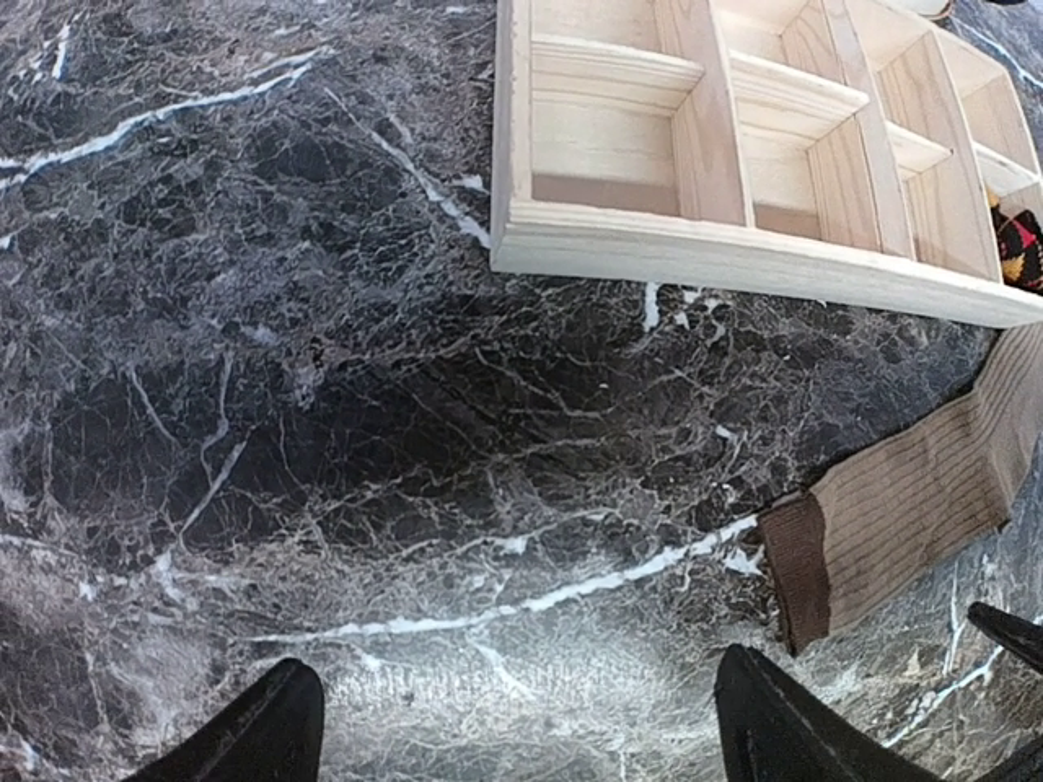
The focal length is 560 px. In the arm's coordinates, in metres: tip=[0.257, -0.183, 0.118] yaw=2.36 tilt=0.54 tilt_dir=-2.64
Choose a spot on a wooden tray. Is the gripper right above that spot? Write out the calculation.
Wooden tray: pixel (784, 147)
Going straight down, the gripper lands at: (469, 567)
Error right in the picture ≈ 0.150 m
Error up in the picture ≈ 0.181 m
Picture right, in the arm's axes = (cos(yaw), sin(yaw)) = (cos(2.36), sin(2.36)) = (-0.710, 0.704)
Picture up, in the arm's axes = (-sin(yaw), cos(yaw)) = (-0.704, -0.710)
Move = error right · picture right + error up · picture up = 0.150 · (-0.710, 0.704) + 0.181 · (-0.704, -0.710) = (-0.234, -0.023) m
Target = tip + move = (0.257, -0.183) + (-0.234, -0.023) = (0.023, -0.206) m
Length of the move = √((-0.234)² + (-0.023)²) = 0.235 m
Lined up (within 0.02 m)? 0.235 ≥ 0.02, so no
